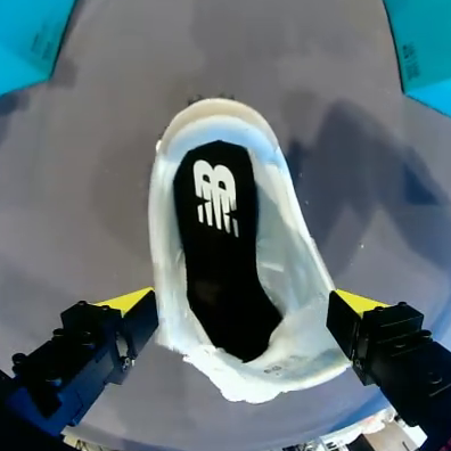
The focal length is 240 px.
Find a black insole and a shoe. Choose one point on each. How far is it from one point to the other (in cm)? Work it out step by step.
Black insole: pixel (216, 194), depth ≈ 17.2 cm
Shoe: pixel (244, 285), depth ≈ 18.9 cm
Offset in the image plane ≈ 7.6 cm
Depth offset = 18.9 − 17.2 = 1.7 cm
Straight-line distance = √(offset in the image plane² + depth offset²) = √(7.6² + 1.7²) = 7.8 cm
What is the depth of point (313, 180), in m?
0.23
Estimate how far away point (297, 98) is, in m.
0.21
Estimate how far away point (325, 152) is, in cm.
22.6
